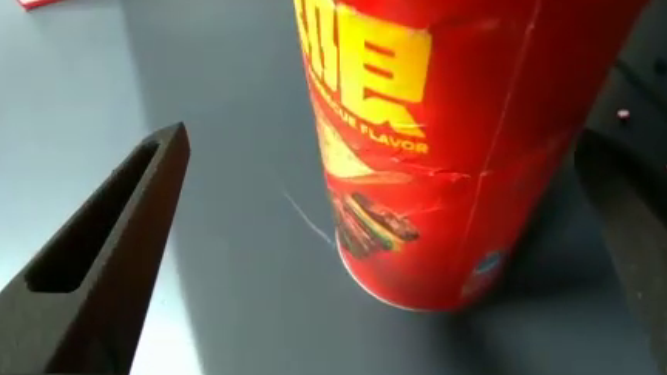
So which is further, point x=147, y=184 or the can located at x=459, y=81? point x=147, y=184
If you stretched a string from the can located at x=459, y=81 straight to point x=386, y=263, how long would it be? 86 millimeters
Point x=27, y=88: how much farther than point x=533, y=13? 215 millimeters
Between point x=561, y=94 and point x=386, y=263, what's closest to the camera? point x=561, y=94
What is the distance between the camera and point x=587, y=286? 190 millimeters
